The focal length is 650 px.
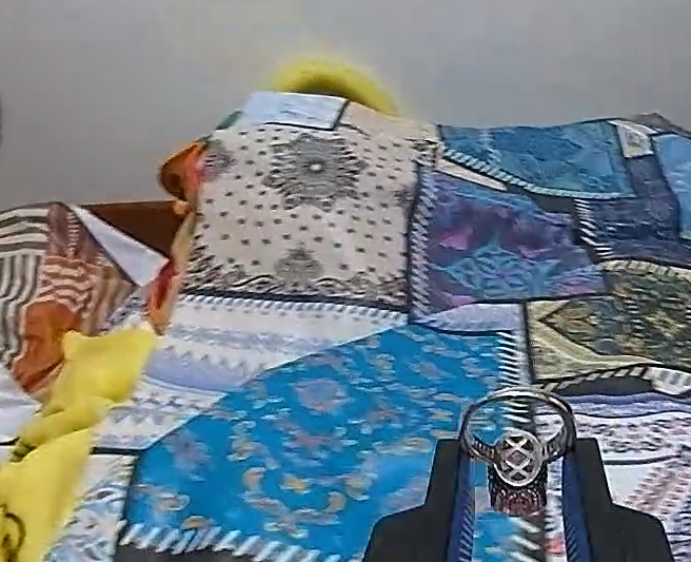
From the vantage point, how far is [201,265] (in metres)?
0.637

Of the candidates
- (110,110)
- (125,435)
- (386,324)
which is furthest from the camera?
(110,110)

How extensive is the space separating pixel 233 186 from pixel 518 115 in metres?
1.042

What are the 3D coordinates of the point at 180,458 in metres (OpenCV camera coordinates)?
(-0.095, 0.095, 0.344)

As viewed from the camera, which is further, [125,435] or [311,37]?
[311,37]

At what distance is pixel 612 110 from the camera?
1.476m

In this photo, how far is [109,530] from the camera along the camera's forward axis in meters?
0.312

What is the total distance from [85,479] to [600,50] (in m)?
1.431

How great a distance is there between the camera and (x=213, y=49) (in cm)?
142.6

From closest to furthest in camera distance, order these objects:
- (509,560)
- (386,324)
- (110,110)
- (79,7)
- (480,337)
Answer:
(509,560)
(480,337)
(386,324)
(79,7)
(110,110)

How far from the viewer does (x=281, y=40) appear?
141.6cm

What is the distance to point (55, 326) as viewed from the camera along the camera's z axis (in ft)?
2.782

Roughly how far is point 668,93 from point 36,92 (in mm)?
1605

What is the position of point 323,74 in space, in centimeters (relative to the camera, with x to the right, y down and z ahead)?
(-6.5, -46.8, 143.6)

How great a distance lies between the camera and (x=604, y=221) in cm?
70.9

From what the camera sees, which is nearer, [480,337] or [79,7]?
[480,337]

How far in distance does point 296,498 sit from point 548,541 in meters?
0.133

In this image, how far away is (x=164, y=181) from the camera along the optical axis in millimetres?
809

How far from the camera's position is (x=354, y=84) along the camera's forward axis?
1.444 meters

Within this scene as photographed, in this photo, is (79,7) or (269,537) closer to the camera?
(269,537)

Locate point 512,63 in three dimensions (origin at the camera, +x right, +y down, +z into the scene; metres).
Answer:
(0.374, -0.515, 1.430)

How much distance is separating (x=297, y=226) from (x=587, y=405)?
1.130ft

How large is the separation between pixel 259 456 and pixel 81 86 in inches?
55.23
